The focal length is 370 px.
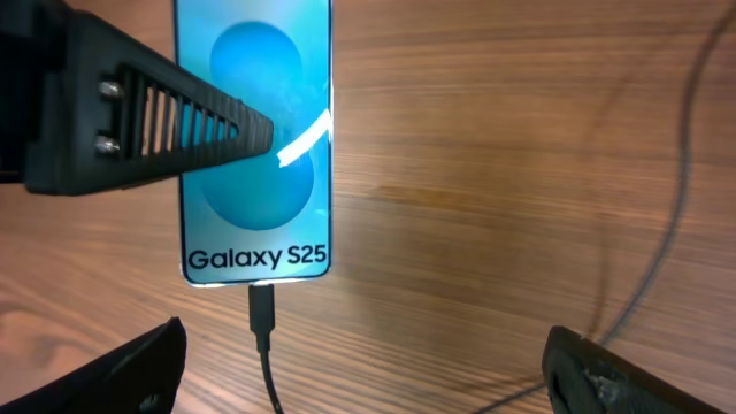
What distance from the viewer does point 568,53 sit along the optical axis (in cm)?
31.4

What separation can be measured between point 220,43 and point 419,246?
227 mm

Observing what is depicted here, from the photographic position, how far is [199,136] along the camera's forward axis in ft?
0.498

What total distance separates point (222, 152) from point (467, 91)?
0.252 meters

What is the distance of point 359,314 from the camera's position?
13.17 inches

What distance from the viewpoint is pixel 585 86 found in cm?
30.4

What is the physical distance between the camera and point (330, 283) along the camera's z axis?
0.350 metres

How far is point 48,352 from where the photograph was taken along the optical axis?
470mm

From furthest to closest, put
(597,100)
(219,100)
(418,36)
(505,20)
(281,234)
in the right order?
1. (418,36)
2. (505,20)
3. (597,100)
4. (281,234)
5. (219,100)

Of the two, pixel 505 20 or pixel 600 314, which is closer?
pixel 600 314

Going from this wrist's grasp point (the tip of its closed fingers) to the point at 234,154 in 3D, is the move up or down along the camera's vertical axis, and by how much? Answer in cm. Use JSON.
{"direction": "up", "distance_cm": 5.7}

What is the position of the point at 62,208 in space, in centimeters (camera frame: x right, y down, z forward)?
(-41.9, 0.4, 51.3)

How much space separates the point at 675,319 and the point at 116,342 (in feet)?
1.774

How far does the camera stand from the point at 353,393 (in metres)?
0.323

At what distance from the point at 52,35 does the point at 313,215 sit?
0.115m

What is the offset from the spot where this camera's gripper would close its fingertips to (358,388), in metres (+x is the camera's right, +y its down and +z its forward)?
(-0.005, 0.123, 0.228)

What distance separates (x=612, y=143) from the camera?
29.0 centimetres

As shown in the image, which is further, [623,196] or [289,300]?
[289,300]

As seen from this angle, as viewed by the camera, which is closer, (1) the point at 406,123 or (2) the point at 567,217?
(2) the point at 567,217

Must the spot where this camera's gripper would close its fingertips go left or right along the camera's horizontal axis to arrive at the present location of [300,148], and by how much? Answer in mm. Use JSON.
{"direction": "left", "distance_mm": 29}

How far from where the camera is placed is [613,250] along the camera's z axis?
10.85 inches

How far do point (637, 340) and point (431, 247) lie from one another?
0.160m

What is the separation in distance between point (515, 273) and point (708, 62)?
21.3 cm

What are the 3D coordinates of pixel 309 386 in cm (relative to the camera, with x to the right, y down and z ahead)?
(-4.9, 16.5, 33.8)

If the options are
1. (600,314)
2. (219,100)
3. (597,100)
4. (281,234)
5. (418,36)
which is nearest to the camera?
(219,100)

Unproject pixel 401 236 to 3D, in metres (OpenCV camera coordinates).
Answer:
(0.034, 0.027, 0.334)

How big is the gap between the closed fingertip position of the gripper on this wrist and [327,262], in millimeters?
92
